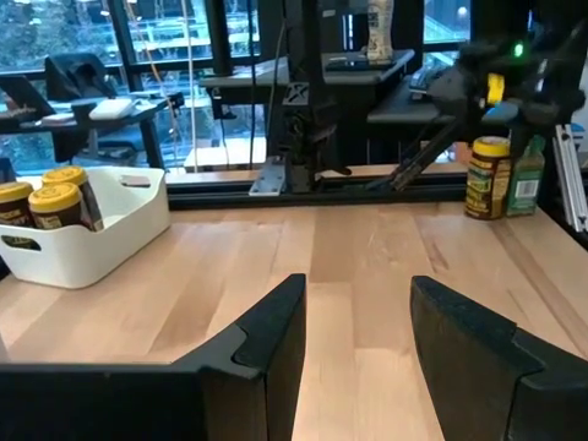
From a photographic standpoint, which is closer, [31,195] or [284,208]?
[31,195]

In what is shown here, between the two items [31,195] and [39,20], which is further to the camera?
[39,20]

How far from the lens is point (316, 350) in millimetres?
348

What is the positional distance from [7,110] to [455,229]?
2291 millimetres

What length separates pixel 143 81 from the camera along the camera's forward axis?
3343 millimetres

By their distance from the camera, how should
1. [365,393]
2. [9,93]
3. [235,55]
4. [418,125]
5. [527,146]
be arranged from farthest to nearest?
[9,93]
[235,55]
[418,125]
[527,146]
[365,393]

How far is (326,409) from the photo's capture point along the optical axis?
294mm

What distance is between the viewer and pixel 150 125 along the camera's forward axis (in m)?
2.156

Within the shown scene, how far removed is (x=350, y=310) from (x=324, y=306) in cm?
2.8

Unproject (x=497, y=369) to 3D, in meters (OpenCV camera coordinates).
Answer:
(0.032, 0.023, 0.060)

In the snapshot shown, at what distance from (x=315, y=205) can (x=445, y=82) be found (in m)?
0.256

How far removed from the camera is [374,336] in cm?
35.6

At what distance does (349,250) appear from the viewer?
0.490m

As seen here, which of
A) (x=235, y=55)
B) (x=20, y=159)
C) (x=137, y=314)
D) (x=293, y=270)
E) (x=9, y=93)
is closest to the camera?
(x=137, y=314)

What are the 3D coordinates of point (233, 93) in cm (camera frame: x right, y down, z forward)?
(-14.7, -31.0, 98.0)

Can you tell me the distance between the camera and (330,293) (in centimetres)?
41.8

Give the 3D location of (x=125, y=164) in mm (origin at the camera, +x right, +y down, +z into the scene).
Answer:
(-1209, -402, 2912)

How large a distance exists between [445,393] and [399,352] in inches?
10.79

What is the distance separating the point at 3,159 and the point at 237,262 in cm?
276.0

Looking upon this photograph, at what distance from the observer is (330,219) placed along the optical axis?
1.867 ft

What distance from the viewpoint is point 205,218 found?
0.608 meters

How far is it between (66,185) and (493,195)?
20.63 inches

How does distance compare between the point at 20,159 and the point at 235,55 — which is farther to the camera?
the point at 20,159
